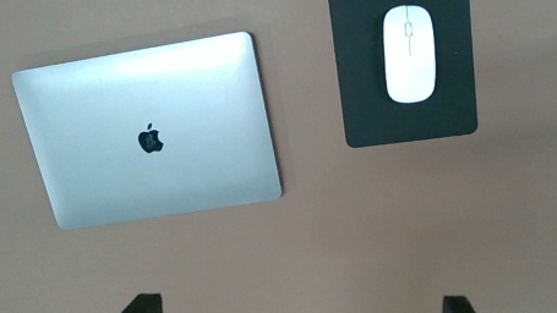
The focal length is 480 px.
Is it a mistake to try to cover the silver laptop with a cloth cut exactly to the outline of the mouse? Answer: Yes.
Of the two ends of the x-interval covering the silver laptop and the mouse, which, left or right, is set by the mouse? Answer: Right.
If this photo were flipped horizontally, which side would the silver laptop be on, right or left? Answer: Right.
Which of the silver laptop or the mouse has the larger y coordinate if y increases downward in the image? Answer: The silver laptop.
